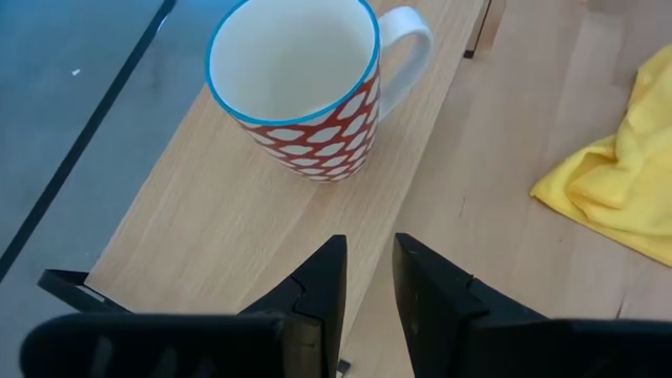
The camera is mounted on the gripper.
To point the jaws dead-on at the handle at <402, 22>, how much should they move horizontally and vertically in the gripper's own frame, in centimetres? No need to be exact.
To line the gripper up with the handle at <402, 22> in its own frame, it should move 2 cm right and 8 cm up.

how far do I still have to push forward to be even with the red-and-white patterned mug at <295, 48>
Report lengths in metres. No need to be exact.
Approx. 0.10 m.

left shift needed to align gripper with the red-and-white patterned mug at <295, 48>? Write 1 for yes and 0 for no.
1

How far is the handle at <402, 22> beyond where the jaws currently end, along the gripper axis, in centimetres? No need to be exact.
About 9 cm along the axis.

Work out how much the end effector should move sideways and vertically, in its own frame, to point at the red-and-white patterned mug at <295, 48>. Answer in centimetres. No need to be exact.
It's 3 cm left and 7 cm up in the gripper's frame.

